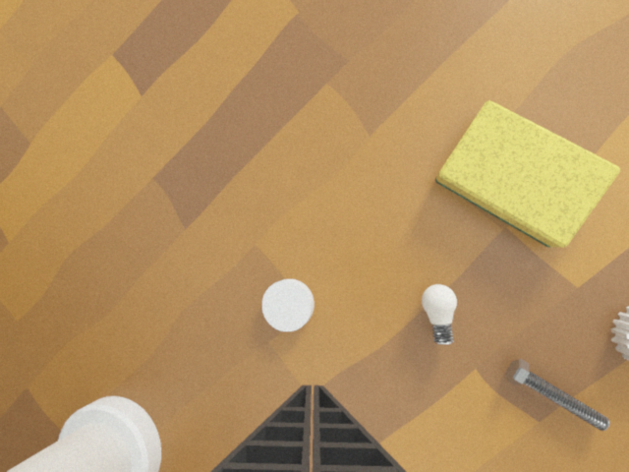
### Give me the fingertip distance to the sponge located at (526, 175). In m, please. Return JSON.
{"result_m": 0.199}

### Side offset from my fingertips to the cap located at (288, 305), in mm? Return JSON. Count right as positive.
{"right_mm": -20}

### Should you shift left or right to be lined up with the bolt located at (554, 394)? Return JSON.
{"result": "right"}

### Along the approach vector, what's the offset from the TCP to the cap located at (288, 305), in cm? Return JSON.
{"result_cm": 14.7}

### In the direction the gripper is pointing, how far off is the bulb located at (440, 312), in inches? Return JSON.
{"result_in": 4.6}

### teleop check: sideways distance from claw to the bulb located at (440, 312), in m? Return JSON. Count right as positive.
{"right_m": 0.086}

